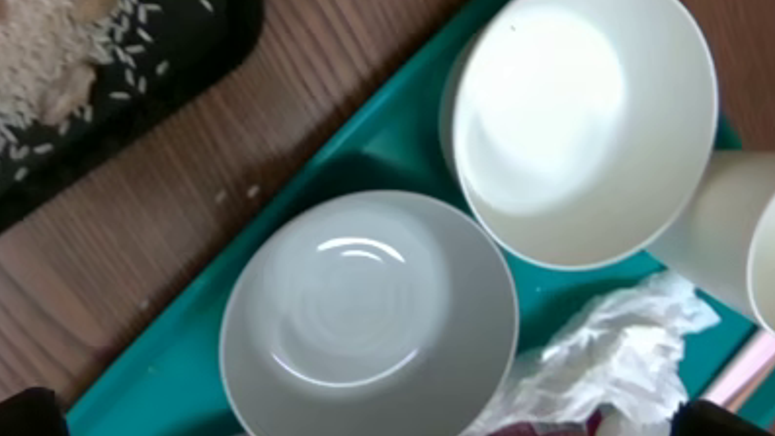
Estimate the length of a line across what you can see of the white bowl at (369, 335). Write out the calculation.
True size ≈ 11.9 cm
Opposite edges: (221, 334), (516, 334)
Size in pixels = 516 − 221 = 295 px
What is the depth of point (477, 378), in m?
0.273
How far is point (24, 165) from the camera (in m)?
0.241
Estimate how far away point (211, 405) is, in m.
0.285
